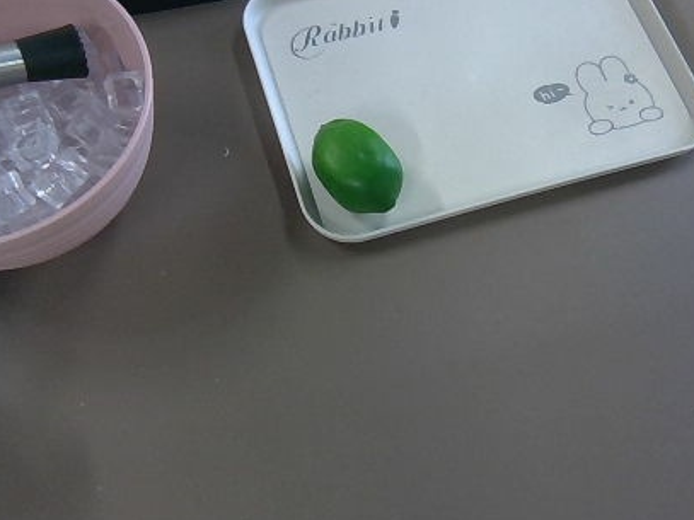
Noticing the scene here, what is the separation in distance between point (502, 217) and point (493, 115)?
82mm

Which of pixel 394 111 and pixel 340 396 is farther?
pixel 394 111

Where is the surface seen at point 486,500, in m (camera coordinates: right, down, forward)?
(0.083, 0.143, 0.459)

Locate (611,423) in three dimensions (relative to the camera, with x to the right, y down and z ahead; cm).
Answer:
(16.4, 10.2, 47.8)

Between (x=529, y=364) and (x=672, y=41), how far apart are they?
0.29 m

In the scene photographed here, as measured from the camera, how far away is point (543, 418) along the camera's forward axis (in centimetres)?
48.0

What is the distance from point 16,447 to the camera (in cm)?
47.8

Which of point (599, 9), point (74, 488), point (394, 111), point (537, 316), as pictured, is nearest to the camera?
point (74, 488)

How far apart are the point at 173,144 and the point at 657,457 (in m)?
0.38

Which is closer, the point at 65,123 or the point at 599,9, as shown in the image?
the point at 65,123

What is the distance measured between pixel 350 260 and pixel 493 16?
0.767 ft

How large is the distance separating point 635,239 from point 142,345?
33.3 centimetres

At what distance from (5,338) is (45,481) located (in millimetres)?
95

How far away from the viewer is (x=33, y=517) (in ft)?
1.51

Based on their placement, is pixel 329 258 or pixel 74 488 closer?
pixel 74 488

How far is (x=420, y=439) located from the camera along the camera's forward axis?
476 millimetres

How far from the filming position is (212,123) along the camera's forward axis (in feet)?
1.89

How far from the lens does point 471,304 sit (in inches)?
20.23

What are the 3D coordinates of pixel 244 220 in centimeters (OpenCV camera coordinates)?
(-6.8, -2.6, 54.2)

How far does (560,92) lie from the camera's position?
582 millimetres

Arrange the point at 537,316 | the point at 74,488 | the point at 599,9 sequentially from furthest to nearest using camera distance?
the point at 599,9 → the point at 537,316 → the point at 74,488

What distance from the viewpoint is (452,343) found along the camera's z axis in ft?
1.65

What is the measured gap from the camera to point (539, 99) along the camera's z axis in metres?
0.58
